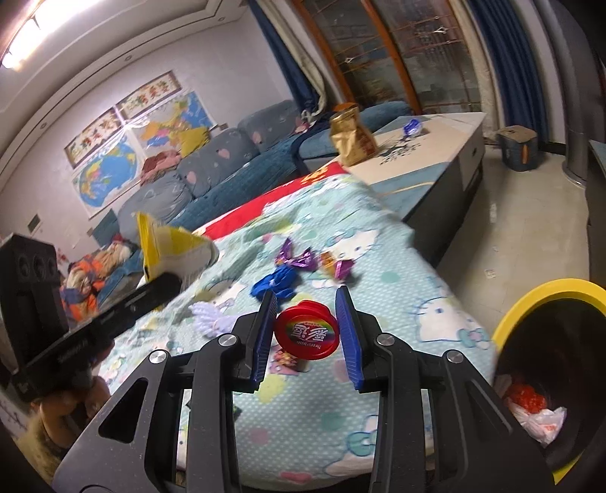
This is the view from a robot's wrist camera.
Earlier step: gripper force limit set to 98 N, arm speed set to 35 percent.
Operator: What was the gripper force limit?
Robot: 98 N
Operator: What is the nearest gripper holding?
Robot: It is holding a round red container between its two jaws.
Operator: Which is the closer of the two, the low table located at x=428, y=152 or the blue wrapper located at x=413, y=127?
Robot: The low table
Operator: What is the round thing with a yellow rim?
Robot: A trash bin
Operator: If you stretched a string from the low table located at x=428, y=152 straight to the blue wrapper located at x=413, y=127, how long would it be, in inches? A rough figure will do. Spell it out.
Robot: Eleven inches
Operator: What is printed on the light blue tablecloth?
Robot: It has white cartoon cat faces and colored dots.
